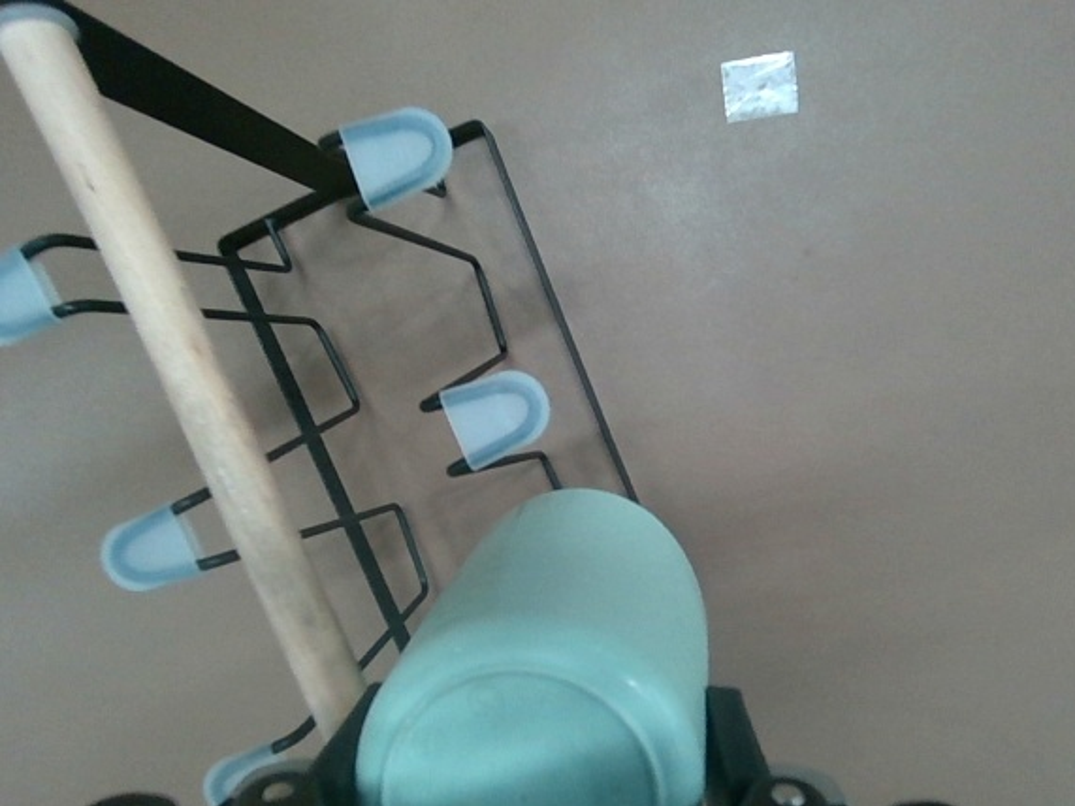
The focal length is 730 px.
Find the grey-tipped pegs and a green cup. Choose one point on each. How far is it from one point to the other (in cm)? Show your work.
Grey-tipped pegs: at (496, 417), depth ≈ 17.9 cm
Green cup: at (546, 727), depth ≈ 11.0 cm
Gap across the image ≈ 5.4 cm
Depth gap = 17.9 − 11.0 = 6.9 cm
Distance = √(gap across the image² + depth gap²) = √(5.4² + 6.9²) = 8.8 cm
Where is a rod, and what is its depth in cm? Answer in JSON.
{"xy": [170, 360], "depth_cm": 14.7}
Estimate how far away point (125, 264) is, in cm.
14.5
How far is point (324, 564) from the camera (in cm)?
35.5
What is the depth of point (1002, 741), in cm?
34.0
